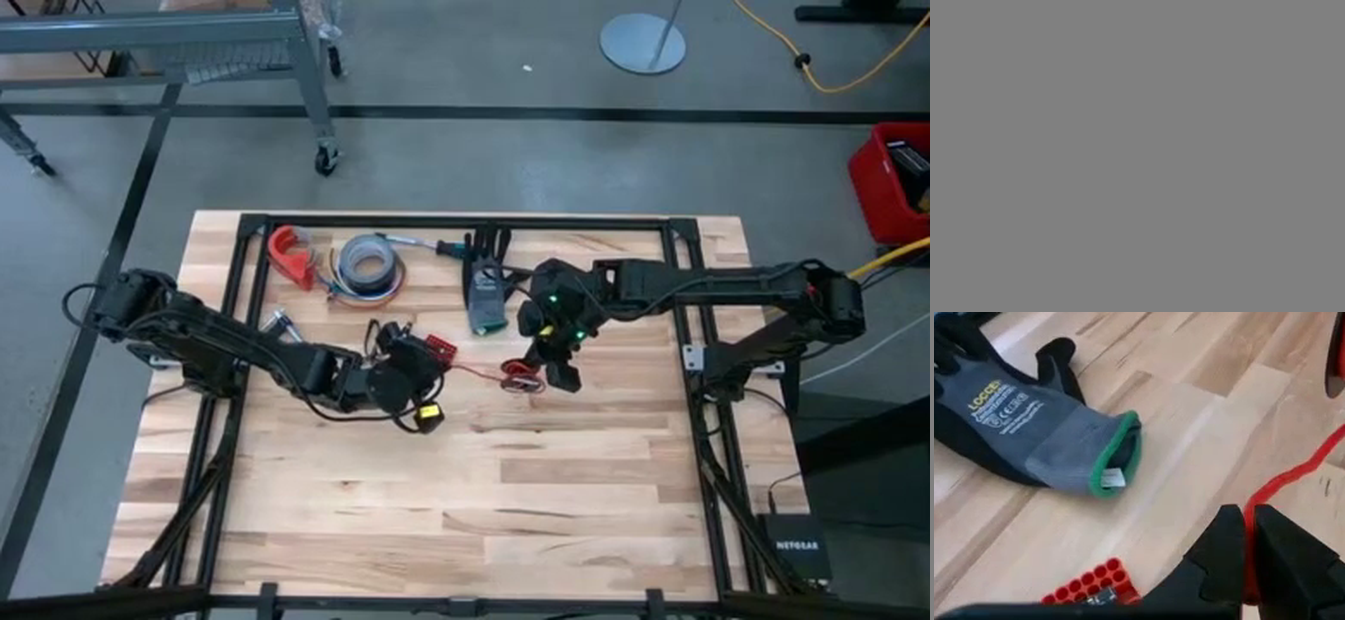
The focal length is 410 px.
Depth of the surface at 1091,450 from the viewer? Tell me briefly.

Roughly 284 millimetres.

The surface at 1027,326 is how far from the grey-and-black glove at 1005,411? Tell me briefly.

~149 millimetres

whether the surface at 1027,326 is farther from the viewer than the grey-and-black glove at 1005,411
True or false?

True

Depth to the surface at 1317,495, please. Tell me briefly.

Roughly 268 millimetres from the viewpoint.

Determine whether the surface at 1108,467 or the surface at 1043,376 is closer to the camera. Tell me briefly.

The surface at 1108,467 is nearer.

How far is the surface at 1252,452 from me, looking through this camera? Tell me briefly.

298 millimetres.

